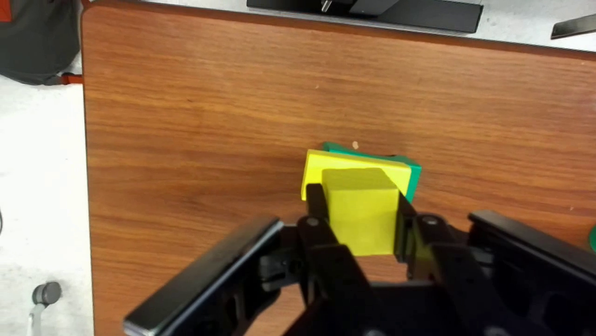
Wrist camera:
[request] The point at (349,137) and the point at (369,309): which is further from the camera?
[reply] point at (349,137)
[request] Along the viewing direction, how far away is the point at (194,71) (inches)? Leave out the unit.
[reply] 9.2
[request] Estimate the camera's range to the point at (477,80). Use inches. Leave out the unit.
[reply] 9.3
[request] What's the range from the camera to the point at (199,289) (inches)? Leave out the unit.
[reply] 3.6
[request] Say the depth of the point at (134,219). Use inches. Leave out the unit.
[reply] 10.0
